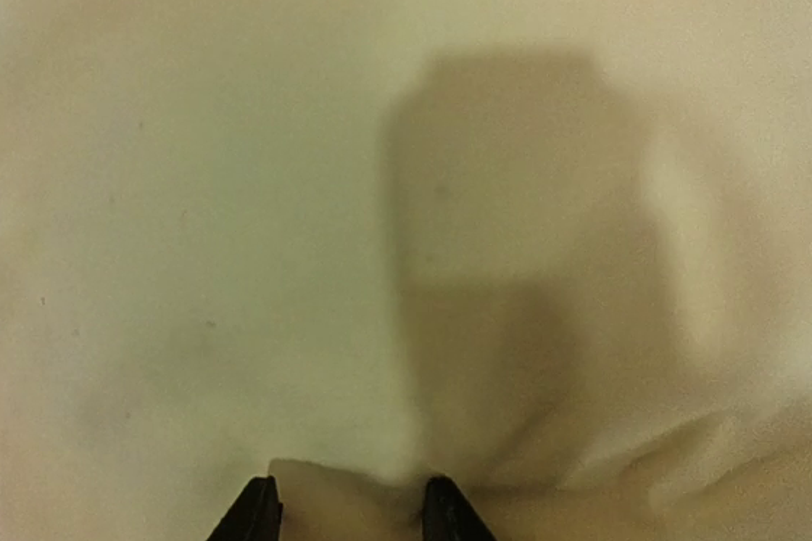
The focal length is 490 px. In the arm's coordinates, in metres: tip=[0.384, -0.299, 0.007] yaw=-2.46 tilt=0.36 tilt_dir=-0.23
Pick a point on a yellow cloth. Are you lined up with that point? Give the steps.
Yellow cloth: pixel (251, 196)
Spot straight below the gripper: (350, 502)
Offset right in the picture ≈ -0.021 m
Offset up in the picture ≈ 0.061 m
Picture right, in the arm's axes = (cos(yaw), sin(yaw)) = (cos(-2.46), sin(-2.46)) = (-0.777, -0.630)
Picture up, in the arm's axes = (-sin(yaw), cos(yaw)) = (0.630, -0.777)
Move = offset right * picture right + offset up * picture up = -0.021 * (-0.777, -0.630) + 0.061 * (0.630, -0.777) = (0.055, -0.034) m
Target = tip + move = (0.384, -0.299) + (0.055, -0.034) = (0.439, -0.333) m
Length of the move = sqrt(0.055^2 + (-0.034)^2) = 0.065 m
Lined up (within 0.02 m)? 0.065 >= 0.02, so no
